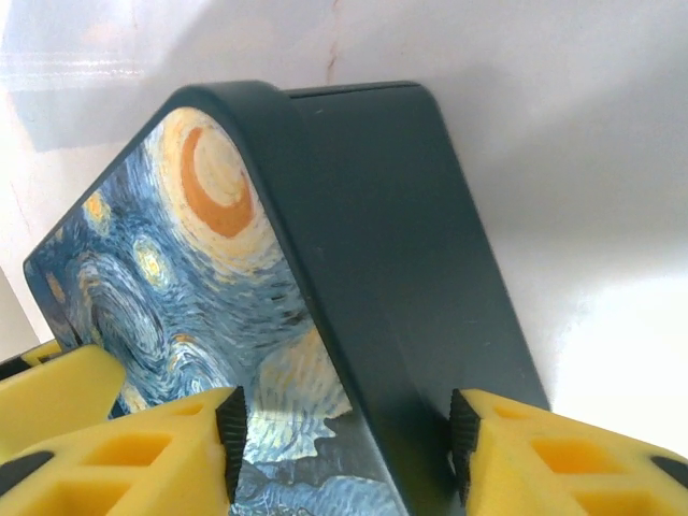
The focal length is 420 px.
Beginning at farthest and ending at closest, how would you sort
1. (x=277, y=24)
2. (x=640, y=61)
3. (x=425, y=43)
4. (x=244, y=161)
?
(x=277, y=24) > (x=425, y=43) > (x=640, y=61) > (x=244, y=161)

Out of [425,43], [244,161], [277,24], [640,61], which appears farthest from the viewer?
[277,24]

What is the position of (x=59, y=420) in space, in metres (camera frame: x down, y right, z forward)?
(0.042, -0.072, 0.107)

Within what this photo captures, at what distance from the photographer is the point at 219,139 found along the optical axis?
0.069m

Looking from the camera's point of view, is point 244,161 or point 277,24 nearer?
point 244,161

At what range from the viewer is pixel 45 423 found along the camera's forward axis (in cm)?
10.4

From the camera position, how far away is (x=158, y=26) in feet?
0.598

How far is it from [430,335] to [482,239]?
3.9 centimetres

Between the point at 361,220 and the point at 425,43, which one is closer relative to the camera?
the point at 361,220

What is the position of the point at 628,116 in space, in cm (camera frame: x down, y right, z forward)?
(-3.2, 6.5, 9.4)

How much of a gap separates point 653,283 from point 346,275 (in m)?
0.081

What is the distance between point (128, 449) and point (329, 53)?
0.401 ft

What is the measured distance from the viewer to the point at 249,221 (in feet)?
0.233

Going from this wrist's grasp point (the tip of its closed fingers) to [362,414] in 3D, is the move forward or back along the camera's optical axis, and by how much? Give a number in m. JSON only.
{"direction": "back", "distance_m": 0.023}

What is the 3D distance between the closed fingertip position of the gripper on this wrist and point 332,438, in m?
0.016

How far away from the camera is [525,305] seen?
0.125 meters

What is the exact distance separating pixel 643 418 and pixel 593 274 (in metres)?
0.044

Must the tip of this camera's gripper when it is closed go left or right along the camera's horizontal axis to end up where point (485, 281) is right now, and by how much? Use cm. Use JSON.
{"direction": "right", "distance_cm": 3.7}

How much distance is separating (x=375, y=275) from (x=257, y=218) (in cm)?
2.5

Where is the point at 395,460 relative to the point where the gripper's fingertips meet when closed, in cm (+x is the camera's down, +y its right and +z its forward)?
(0.1, 0.8, -2.1)

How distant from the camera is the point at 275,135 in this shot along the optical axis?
0.070m

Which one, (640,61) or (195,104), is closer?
(195,104)

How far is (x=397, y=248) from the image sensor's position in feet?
0.287

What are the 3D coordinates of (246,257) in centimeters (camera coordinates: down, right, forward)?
(0.0, -1.7, 7.4)

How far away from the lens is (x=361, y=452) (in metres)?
0.074

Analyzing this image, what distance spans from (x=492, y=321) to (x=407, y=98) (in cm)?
6.1

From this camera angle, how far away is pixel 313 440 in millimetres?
82
